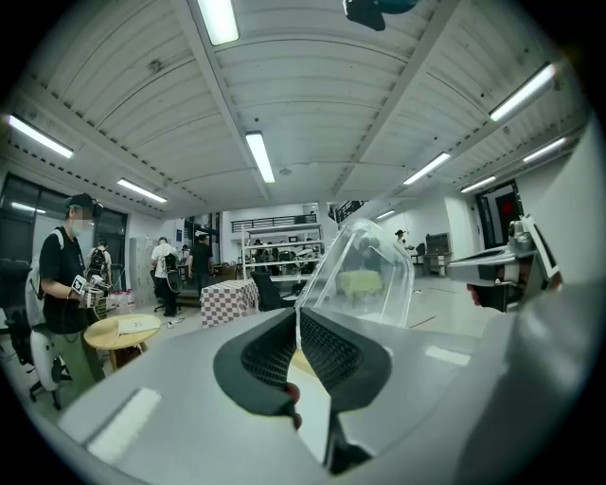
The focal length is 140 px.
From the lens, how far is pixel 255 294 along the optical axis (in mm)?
2379

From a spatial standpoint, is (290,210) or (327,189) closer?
(327,189)

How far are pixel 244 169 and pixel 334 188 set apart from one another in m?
2.497

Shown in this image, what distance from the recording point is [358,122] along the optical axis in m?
1.715

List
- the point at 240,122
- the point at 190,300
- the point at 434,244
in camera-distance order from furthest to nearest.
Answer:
the point at 434,244, the point at 190,300, the point at 240,122

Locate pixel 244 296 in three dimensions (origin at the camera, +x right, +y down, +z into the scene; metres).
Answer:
(-0.826, 0.827, 1.932)

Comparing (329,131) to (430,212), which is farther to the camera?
(430,212)

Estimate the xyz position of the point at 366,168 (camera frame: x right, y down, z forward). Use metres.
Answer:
(1.538, -1.680, 2.970)

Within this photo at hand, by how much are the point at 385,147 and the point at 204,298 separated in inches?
161.17

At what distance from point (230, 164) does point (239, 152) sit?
0.388m

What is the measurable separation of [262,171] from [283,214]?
3.718 m

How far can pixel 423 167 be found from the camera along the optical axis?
221.5 cm

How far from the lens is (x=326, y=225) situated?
399.6 cm

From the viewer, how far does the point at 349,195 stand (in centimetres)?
419.8

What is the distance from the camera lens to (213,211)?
4.010m

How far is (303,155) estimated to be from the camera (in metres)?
2.496

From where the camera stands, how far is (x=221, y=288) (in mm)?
1881

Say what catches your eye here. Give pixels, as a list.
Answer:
- clear plastic shell [365,275]
- tray [305,366]
